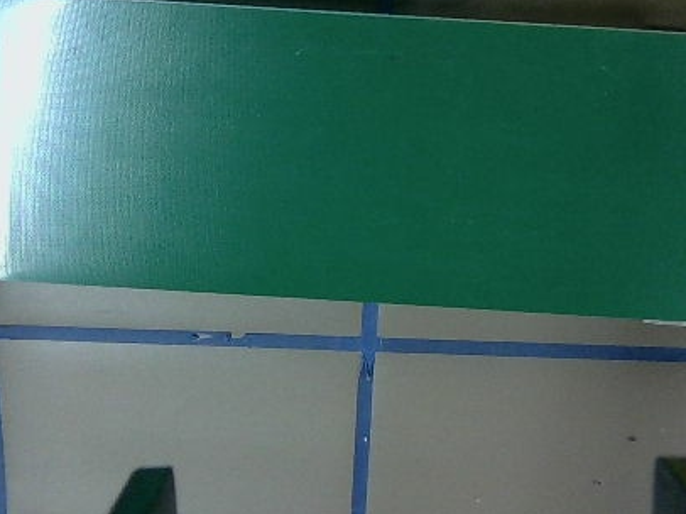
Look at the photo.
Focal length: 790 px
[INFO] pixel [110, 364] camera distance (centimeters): 52
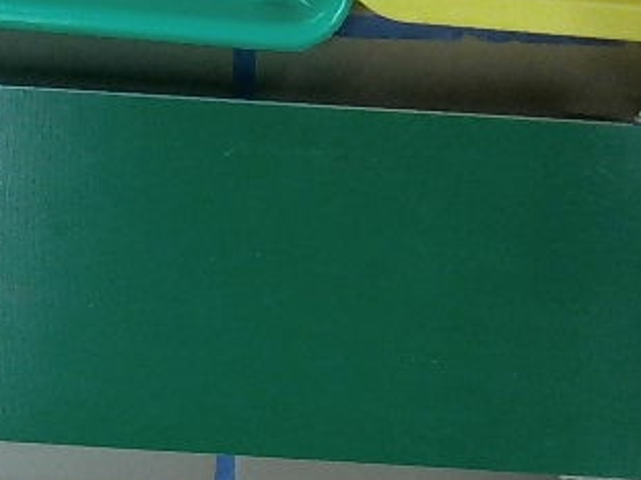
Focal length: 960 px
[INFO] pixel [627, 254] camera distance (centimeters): 41
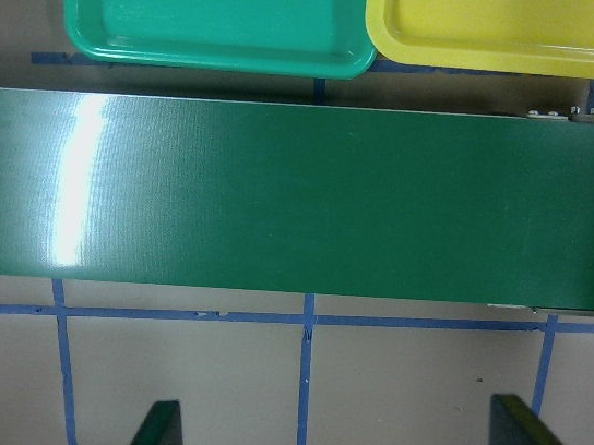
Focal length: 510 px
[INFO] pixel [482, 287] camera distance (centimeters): 41
